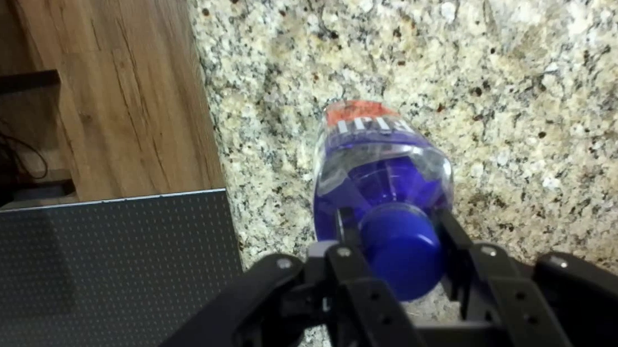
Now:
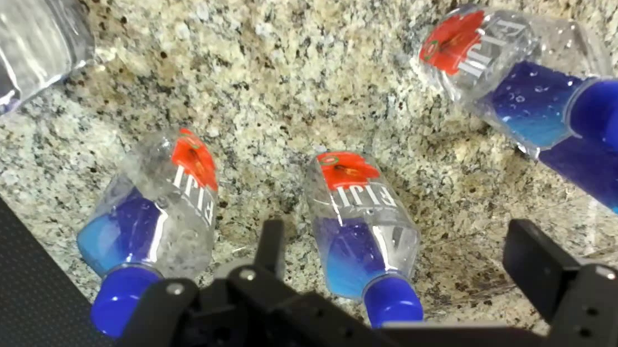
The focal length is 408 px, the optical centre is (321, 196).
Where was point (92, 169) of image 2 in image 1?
hidden
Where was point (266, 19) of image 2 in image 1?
[557, 176]
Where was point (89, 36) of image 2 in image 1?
hidden
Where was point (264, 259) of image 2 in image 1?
on the gripper
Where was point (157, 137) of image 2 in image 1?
hidden
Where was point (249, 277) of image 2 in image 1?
on the gripper
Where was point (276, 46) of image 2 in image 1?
[555, 200]
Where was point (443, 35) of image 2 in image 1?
out of view
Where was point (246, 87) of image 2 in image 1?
[511, 229]
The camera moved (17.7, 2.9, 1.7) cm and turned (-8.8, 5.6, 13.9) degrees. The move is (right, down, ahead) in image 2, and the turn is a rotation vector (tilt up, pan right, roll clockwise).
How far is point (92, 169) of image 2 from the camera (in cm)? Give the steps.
Same point in image 1: hidden, so can't triangulate
Estimated depth ≈ 33.9 cm
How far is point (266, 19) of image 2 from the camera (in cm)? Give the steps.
Same point in image 1: (557, 176)
Lens distortion: small
With the camera's turn undone = (557, 176) rotated by (8.8, -5.6, -13.9) degrees = (494, 64)
Disparity in x = 494 − 266 = 228 px
Pixels from centre = 494 − 321 = 173 px
Depth = (focal length × move right − pixels from centre × move ahead) ÷ disparity = (408 × 17.7 − 173 × 1.7) ÷ 228 = (7221.6 − 294.1) ÷ 228 = 6927.5 ÷ 228 = 30.4 cm
